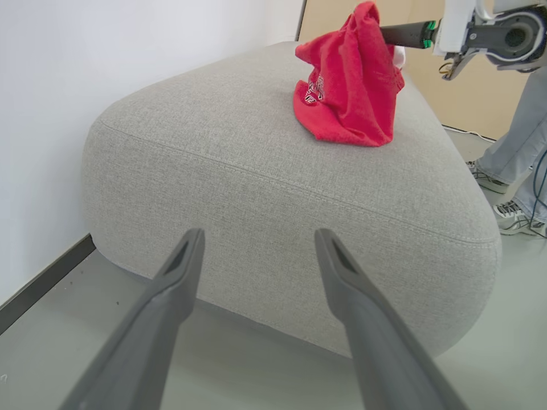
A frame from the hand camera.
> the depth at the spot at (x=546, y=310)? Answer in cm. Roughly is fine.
67 centimetres
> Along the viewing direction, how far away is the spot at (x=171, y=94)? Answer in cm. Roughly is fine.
36 centimetres
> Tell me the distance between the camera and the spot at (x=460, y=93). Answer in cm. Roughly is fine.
153 centimetres
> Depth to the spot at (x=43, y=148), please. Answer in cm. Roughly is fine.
38 centimetres
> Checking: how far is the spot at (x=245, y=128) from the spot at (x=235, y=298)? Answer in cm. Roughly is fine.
22 centimetres
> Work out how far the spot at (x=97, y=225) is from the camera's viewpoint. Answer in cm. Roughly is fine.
37 centimetres
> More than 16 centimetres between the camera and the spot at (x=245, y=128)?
Yes
